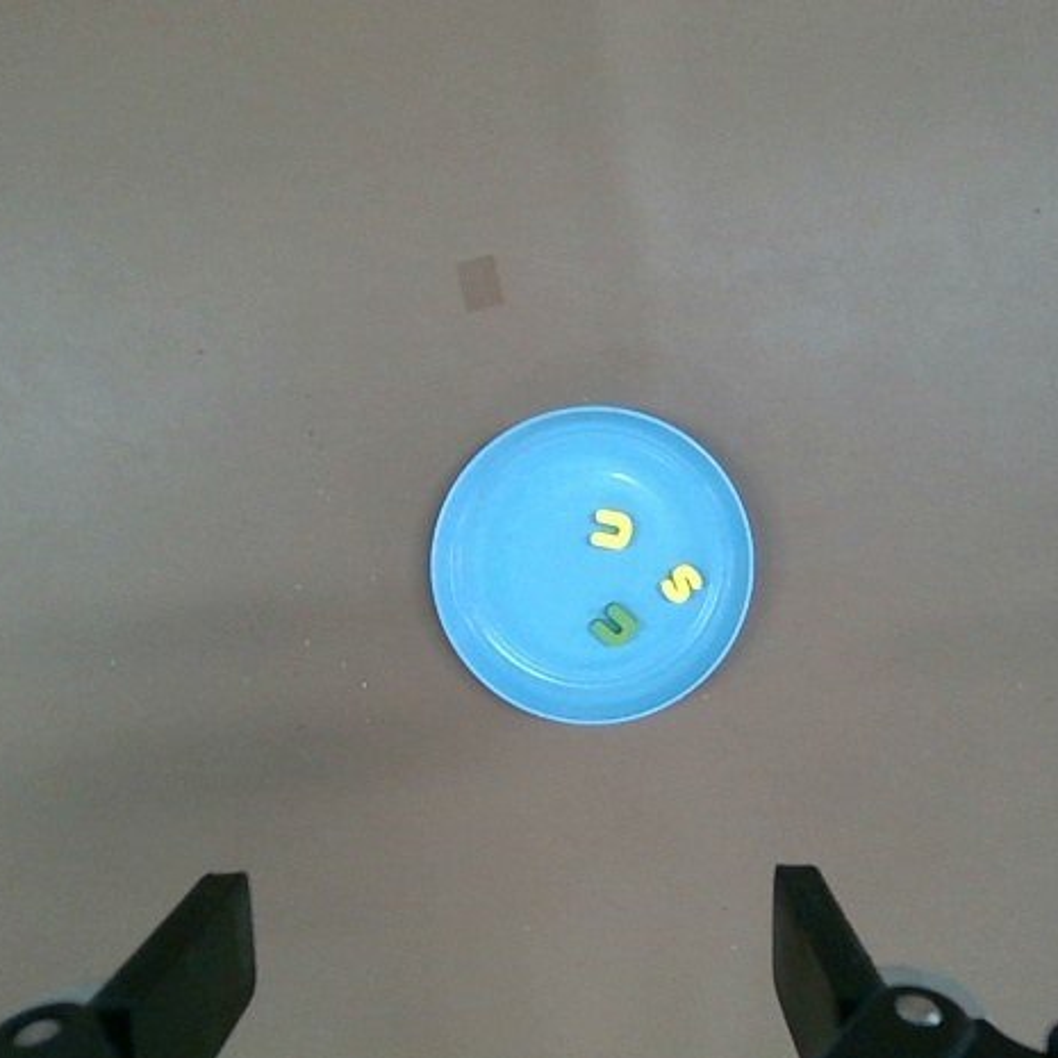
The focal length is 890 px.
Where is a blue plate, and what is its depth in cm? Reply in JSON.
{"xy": [569, 624], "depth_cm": 56.4}
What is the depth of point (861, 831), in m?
0.598
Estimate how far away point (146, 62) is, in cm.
51.5
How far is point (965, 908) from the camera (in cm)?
60.8
